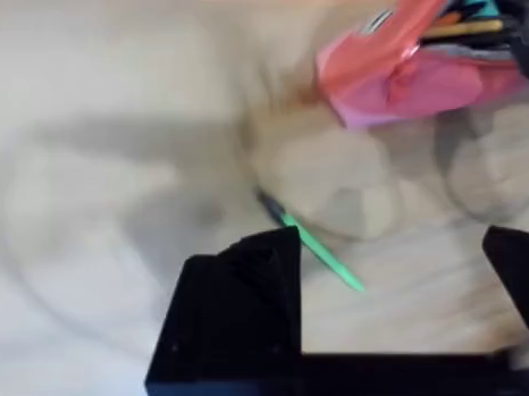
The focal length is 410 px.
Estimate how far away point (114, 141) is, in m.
0.331
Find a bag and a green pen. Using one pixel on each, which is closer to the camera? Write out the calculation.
Bag: pixel (404, 84), depth ≈ 32.9 cm
Green pen: pixel (322, 255), depth ≈ 39.3 cm
Compare the depths: 32.9 < 39.3
Closer: bag
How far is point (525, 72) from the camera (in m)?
0.302
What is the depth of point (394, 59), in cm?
31.1
